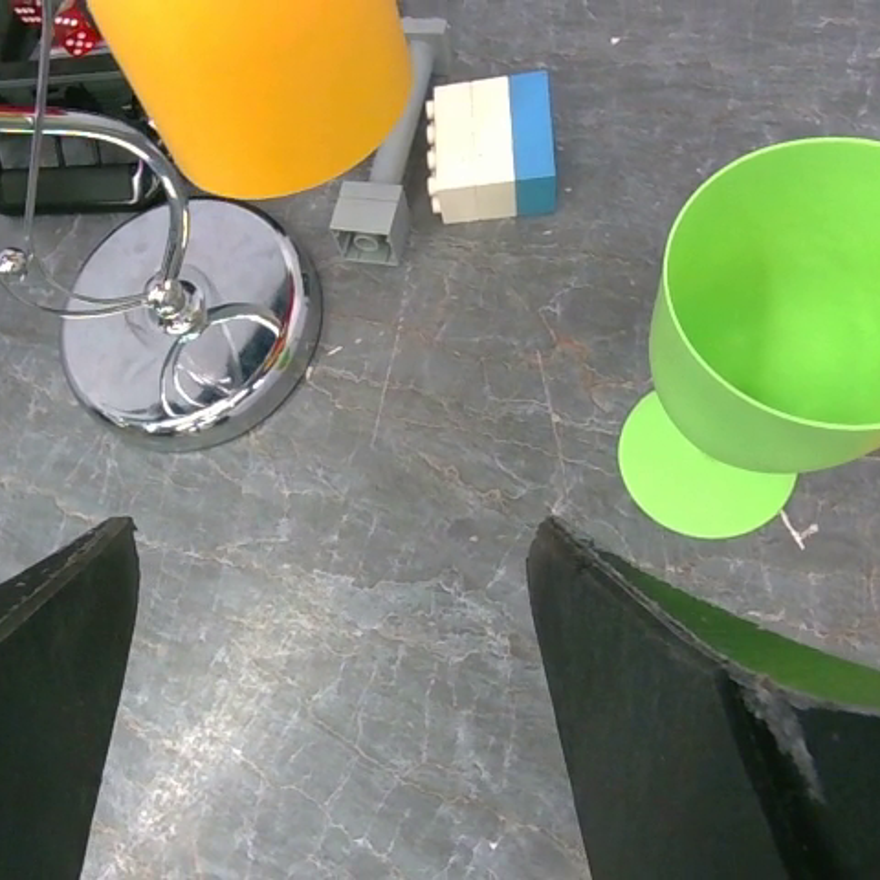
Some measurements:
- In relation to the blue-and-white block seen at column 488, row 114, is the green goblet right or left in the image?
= right
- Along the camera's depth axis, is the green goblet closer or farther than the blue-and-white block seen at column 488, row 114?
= closer
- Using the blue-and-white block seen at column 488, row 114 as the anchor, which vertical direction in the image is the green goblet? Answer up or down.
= down
